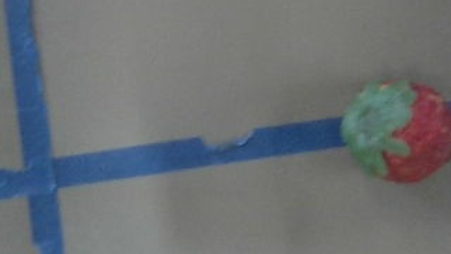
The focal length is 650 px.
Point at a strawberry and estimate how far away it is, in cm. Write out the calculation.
Pixel: (397, 128)
Opposite edges: (369, 84), (431, 173)
Span in pixels = √((431 - 369)² + (173 - 84)²) = 108 px
Real span ≈ 3.2 cm
Depth = focal length · real span / span in pixels = 650 · 3.2 / 108 = 19.3 cm
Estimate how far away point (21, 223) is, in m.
0.212
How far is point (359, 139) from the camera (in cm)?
19.4
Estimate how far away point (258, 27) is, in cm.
21.2
